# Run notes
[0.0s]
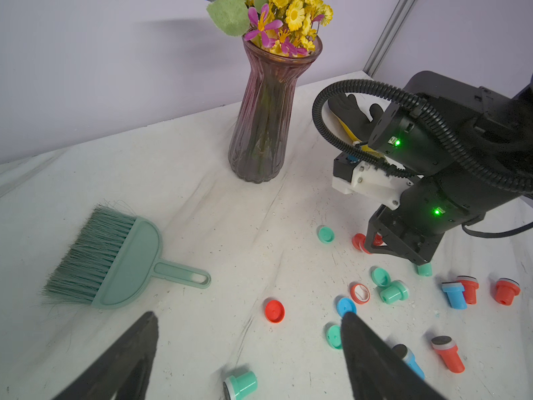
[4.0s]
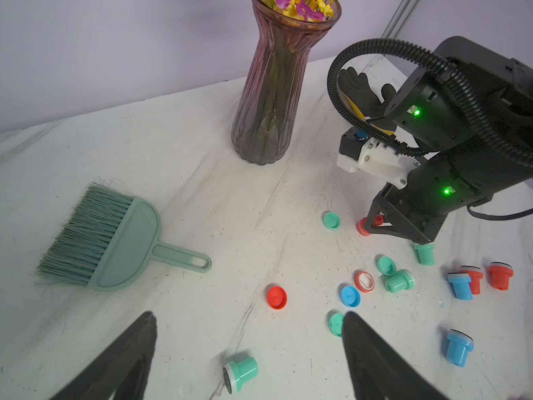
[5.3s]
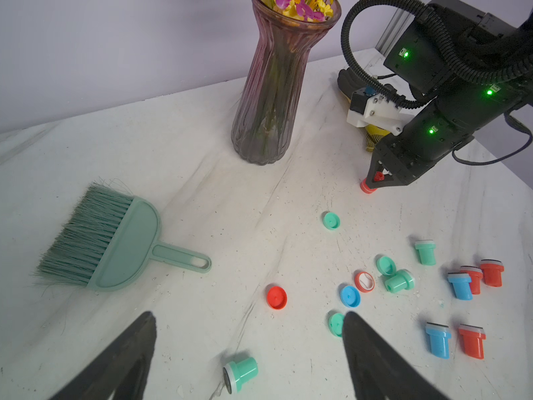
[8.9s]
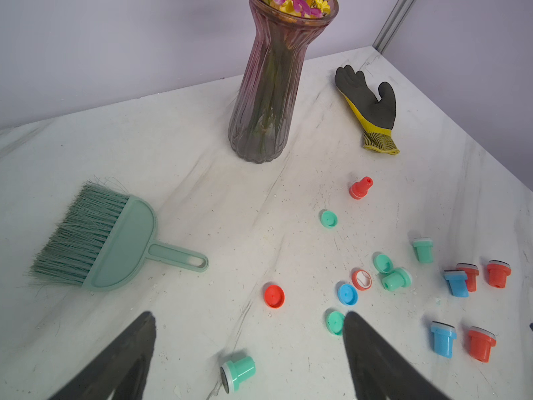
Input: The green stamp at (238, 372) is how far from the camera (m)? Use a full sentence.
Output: The camera is separated from the green stamp at (238, 372) by 0.236 meters.
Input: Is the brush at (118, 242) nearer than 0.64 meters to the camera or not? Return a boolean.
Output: true
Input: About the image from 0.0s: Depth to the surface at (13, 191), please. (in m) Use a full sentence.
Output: The range from the camera to the surface at (13, 191) is 0.316 meters.
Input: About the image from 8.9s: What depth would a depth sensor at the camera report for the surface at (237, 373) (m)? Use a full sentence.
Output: The camera is separated from the surface at (237, 373) by 0.235 meters.
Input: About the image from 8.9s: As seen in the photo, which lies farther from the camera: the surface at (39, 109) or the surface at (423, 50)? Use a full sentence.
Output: Of the pair the surface at (39, 109) and the surface at (423, 50), the one farther out is the surface at (423, 50).
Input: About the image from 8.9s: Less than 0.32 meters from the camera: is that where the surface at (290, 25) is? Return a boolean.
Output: true
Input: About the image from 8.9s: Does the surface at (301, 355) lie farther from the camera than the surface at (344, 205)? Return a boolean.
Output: false
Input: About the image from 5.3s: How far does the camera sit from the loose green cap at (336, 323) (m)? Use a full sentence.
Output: Looking through the camera, the loose green cap at (336, 323) is about 0.302 meters away.
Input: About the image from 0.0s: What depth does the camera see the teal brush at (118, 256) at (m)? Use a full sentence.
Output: Relative to the camera, the teal brush at (118, 256) sits at a depth of 0.293 meters.
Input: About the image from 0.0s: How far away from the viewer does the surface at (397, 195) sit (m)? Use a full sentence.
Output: The camera sees the surface at (397, 195) at a depth of 0.280 meters.
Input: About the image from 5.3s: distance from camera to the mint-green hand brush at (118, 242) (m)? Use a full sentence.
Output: From the lens, the mint-green hand brush at (118, 242) is about 0.279 meters away.
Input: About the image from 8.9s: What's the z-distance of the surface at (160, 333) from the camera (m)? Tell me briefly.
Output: The depth at the surface at (160, 333) is 0.253 meters.
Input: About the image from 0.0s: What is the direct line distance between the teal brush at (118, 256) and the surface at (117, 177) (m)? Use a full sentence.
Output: In the real scene, the teal brush at (118, 256) and the surface at (117, 177) are separated by 0.138 meters, point to point.
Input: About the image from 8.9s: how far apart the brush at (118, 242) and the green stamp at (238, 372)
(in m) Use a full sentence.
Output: Measured point to point, the brush at (118, 242) and the green stamp at (238, 372) are 0.205 meters apart.
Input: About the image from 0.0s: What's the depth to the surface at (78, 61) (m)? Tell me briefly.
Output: The depth of the surface at (78, 61) is 0.320 meters.
